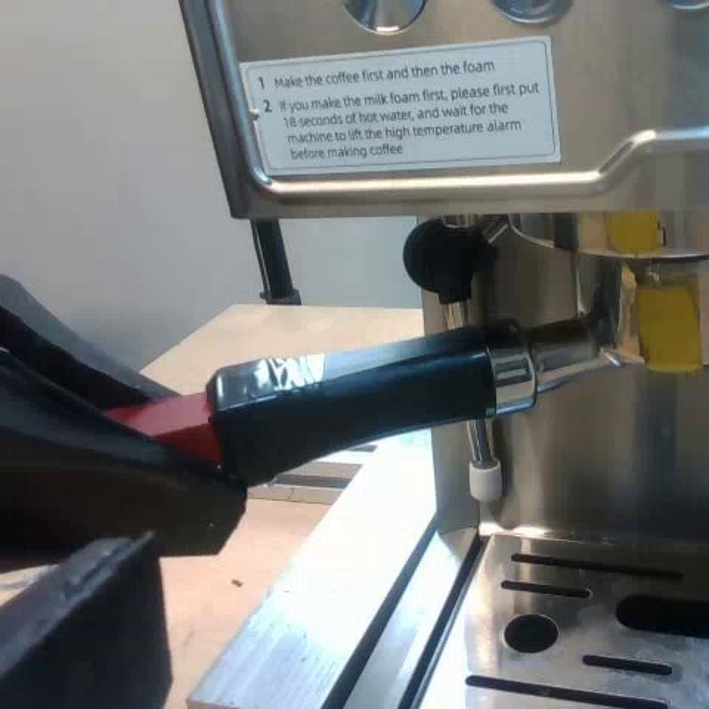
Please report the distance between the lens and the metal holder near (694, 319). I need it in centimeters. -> 23.8
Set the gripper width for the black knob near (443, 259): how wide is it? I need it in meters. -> 0.027
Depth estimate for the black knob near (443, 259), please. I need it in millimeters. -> 318
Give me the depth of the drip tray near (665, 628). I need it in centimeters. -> 31.6
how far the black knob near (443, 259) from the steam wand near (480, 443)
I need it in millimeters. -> 77
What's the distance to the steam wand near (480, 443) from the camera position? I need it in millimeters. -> 352
